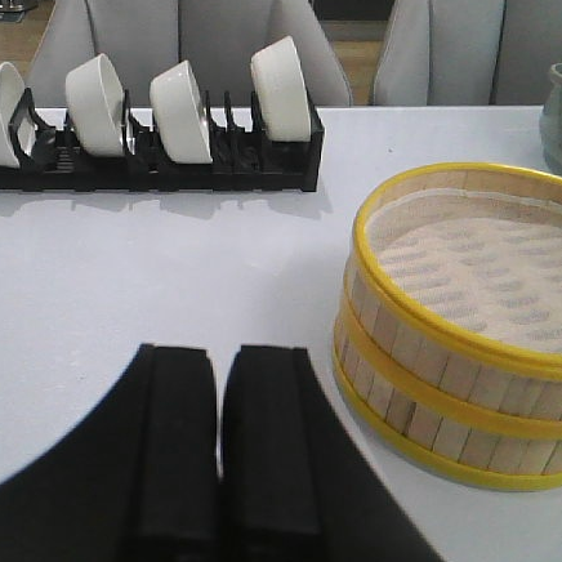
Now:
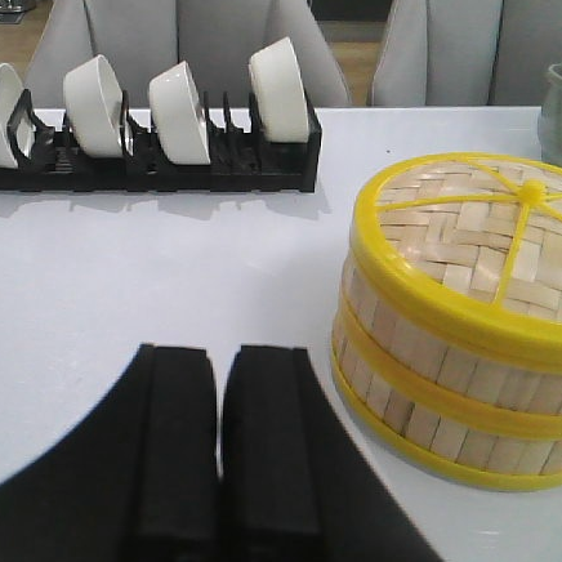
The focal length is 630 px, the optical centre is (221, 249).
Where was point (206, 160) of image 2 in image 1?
[208, 159]
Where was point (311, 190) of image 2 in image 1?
[313, 189]
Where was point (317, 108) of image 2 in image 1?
[319, 108]
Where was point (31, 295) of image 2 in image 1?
[32, 295]
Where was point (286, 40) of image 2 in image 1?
[288, 39]
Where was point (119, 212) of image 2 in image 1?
[120, 211]
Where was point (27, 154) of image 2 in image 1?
[29, 153]
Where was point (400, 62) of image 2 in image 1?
[402, 61]
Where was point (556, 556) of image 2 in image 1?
[558, 557]
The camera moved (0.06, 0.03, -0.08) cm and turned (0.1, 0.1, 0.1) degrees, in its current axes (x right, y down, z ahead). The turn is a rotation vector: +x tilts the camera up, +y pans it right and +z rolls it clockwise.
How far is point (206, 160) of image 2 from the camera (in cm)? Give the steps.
Same point in image 1: (208, 159)
Lens distortion: small
Without the rotation = (208, 159) rotated by (-0.1, -0.1, -0.1) degrees = (207, 160)
Disparity in x = 207 - 206 = 1 px, too small to triangulate
Depth: about 71.0 cm
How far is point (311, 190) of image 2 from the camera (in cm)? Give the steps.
Same point in image 1: (313, 189)
Lens distortion: small
Without the rotation = (313, 189) rotated by (-0.1, -0.1, -0.1) degrees = (312, 190)
Disparity in x = 312 - 311 = 1 px, too small to triangulate
Depth: about 73.2 cm
